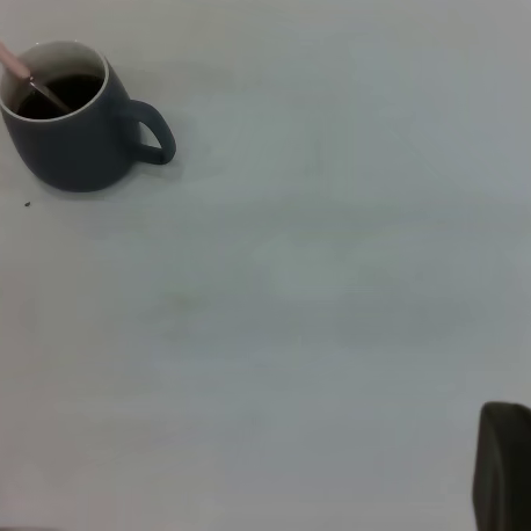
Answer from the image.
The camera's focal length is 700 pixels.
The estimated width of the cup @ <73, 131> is 9 centimeters.
